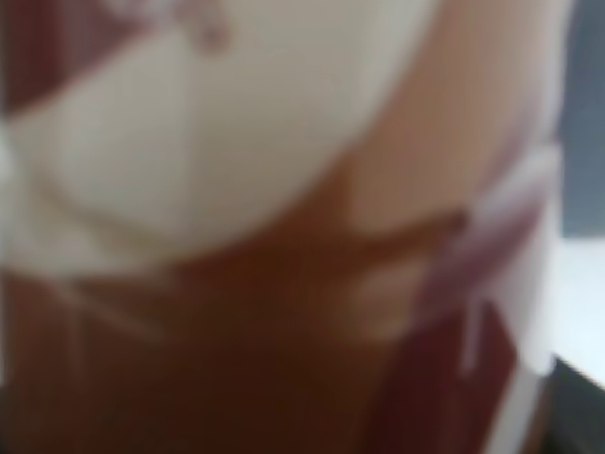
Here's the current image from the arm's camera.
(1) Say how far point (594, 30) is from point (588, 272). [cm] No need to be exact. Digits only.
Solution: 7
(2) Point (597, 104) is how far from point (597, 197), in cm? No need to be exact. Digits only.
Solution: 3
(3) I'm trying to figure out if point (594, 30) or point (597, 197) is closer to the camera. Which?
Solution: point (594, 30)
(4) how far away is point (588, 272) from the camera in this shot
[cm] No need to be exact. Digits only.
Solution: 18
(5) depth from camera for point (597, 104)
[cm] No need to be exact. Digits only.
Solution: 15
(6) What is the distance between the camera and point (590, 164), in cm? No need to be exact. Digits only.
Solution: 16
